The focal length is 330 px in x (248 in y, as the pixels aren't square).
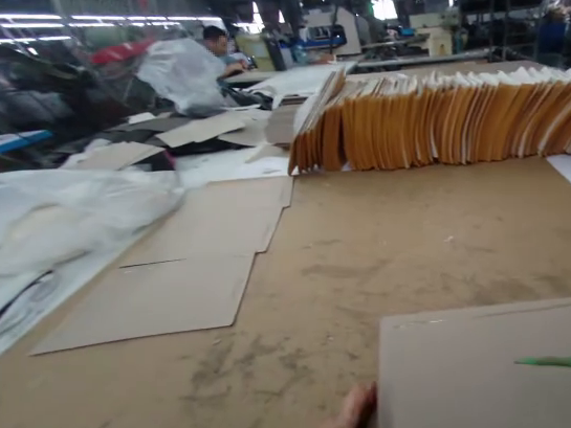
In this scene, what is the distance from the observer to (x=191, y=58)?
131.4cm

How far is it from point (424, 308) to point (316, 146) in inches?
19.82

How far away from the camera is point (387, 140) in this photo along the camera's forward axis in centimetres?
62.9

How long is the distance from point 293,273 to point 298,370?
16.4 centimetres

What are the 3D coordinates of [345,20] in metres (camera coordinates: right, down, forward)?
(0.639, -2.750, 3.543)

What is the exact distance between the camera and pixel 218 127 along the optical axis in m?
1.19

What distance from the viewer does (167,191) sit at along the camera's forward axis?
0.81 m

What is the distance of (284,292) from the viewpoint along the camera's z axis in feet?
1.43

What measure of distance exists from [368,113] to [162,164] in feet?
2.02

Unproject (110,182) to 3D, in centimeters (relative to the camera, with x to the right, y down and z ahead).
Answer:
(-29.2, -7.5, 74.7)

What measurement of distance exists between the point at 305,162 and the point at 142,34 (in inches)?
52.84

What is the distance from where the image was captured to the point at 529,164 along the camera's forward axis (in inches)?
21.43

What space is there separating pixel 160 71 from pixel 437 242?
124.7 cm

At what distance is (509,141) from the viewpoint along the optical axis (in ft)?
1.82

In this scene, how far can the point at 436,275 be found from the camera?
1.208ft

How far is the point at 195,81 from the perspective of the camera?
1.33 m

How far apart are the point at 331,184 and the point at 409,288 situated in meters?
0.38

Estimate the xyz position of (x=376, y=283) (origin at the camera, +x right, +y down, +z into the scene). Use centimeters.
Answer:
(10.9, 11.5, 39.3)
